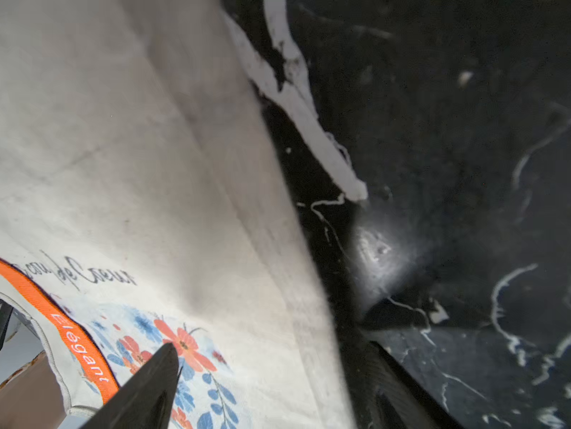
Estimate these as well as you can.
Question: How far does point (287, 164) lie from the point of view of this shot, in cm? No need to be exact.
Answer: 8 centimeters.

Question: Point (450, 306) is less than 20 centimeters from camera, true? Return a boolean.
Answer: True

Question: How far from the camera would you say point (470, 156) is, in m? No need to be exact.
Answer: 0.06 meters.

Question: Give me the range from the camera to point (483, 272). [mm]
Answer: 76 millimeters.

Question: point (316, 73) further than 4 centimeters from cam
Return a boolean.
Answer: True

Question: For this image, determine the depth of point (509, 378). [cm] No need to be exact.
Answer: 9 centimeters.

